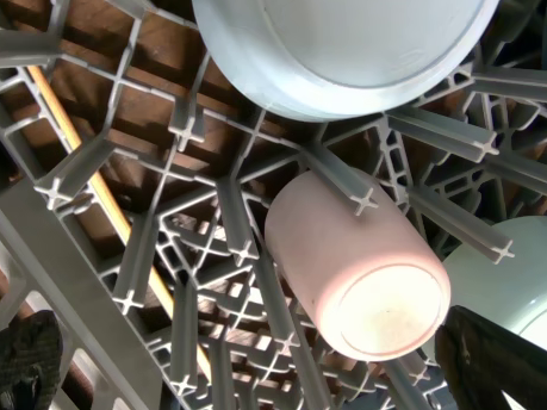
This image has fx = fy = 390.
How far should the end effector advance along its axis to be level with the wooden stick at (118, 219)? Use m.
0.129 m
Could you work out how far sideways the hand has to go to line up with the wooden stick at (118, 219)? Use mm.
left: 74 mm
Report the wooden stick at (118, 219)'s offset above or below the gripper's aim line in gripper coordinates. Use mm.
down: 33 mm
